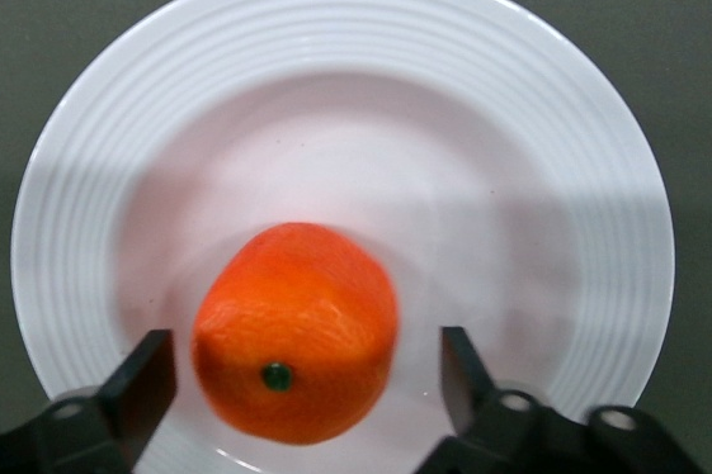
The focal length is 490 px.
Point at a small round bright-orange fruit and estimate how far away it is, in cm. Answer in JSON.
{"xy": [297, 346], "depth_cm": 13.6}
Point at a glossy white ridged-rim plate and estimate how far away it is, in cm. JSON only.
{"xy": [121, 123], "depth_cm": 15.4}
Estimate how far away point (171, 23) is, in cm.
14.4
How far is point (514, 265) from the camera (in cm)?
18.4
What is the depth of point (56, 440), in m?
0.096
